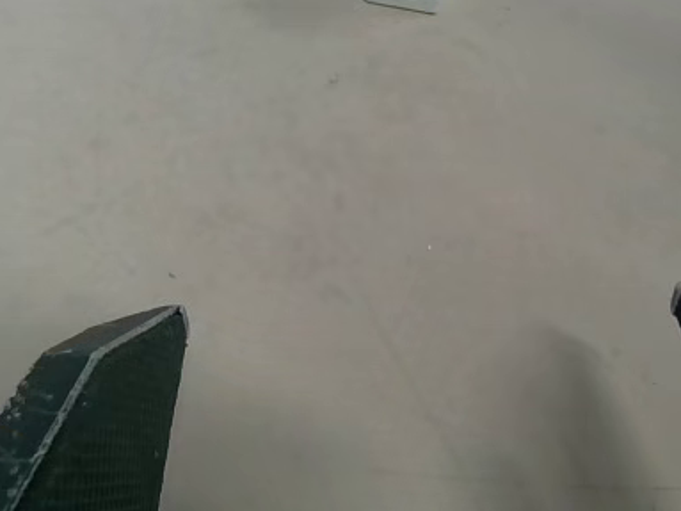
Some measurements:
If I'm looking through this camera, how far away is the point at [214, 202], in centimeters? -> Roughly 13.2 centimeters
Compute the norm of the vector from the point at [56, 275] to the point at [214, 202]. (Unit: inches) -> Roughly 1.2 inches
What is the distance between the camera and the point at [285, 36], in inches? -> Roughly 6.7 inches
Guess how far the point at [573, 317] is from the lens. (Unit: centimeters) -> Roughly 11.9 centimeters
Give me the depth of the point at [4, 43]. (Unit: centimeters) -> Roughly 15.8 centimeters
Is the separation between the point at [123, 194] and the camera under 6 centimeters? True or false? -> False
